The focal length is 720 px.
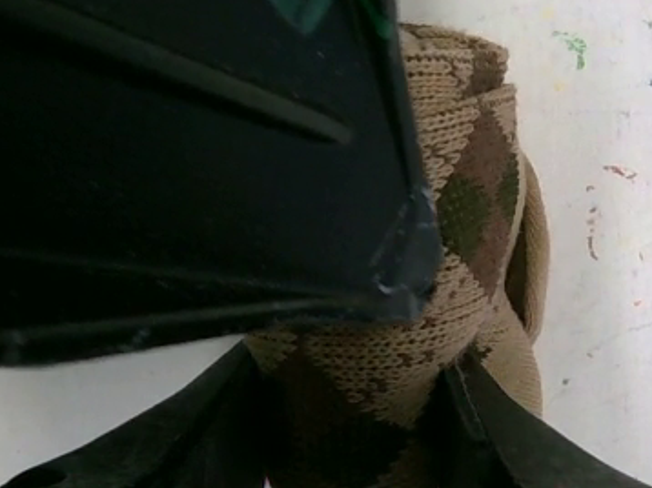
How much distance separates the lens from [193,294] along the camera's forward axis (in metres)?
0.07

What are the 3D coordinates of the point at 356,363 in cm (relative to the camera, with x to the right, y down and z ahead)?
(0.5, 1.8, 10.9)

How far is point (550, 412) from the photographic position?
0.600ft

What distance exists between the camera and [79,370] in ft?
0.54

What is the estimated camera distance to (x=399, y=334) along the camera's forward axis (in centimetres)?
10.9

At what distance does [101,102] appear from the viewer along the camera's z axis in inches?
2.49

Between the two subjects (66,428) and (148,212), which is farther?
(66,428)

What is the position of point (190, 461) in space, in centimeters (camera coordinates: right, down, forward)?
(-1.6, 2.6, 8.5)

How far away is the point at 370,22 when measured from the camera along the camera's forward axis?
0.08 metres

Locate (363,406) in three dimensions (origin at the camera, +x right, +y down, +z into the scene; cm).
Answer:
(0.6, 2.6, 11.2)

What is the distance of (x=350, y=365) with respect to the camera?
0.358 ft

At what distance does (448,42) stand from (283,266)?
0.05m

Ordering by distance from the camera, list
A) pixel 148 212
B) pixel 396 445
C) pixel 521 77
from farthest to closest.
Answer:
pixel 521 77 > pixel 396 445 > pixel 148 212

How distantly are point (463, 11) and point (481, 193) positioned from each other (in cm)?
5.7

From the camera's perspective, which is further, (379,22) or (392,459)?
(392,459)

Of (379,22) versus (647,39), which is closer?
(379,22)

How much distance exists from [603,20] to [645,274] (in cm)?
6.3

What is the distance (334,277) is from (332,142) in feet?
0.06

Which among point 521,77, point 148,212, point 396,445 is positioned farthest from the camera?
point 521,77

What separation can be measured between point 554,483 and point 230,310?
0.127ft

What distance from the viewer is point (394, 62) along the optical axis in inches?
3.37

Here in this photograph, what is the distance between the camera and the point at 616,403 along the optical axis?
0.18 m

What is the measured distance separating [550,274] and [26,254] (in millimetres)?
136
